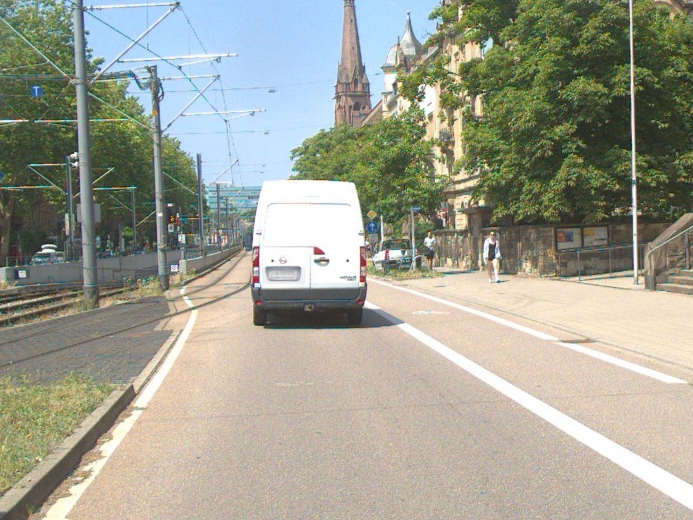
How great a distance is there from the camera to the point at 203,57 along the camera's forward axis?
2541 centimetres

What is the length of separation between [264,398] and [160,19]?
57.6 ft

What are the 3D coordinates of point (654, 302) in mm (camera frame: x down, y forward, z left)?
(831, 20007, -6177)

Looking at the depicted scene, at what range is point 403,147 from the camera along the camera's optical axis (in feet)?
135

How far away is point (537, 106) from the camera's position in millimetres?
32551

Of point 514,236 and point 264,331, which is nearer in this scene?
point 264,331

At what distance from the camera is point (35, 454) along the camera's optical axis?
23.0ft

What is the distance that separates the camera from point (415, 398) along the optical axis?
9.86m

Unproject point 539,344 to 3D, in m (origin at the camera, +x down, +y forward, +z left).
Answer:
(1.15, 14.46, -2.75)

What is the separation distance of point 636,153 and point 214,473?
89.9 feet

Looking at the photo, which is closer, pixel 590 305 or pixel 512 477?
pixel 512 477

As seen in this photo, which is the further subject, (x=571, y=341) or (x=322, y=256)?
(x=322, y=256)

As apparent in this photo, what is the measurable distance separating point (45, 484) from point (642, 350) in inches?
368

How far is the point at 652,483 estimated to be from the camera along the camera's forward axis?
6.35 m

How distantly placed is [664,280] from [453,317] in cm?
798

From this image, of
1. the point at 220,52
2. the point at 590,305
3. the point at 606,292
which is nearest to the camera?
the point at 590,305

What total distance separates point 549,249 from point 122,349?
72.3ft

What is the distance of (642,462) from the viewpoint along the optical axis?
6.86 metres

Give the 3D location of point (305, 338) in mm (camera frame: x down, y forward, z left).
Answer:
(1128, 15647, 614)

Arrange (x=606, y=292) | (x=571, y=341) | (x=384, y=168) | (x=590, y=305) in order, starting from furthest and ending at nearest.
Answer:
(x=384, y=168) → (x=606, y=292) → (x=590, y=305) → (x=571, y=341)

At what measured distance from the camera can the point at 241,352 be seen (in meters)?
13.8

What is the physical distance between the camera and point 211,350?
14.2m

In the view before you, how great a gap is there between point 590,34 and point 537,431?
26.3m
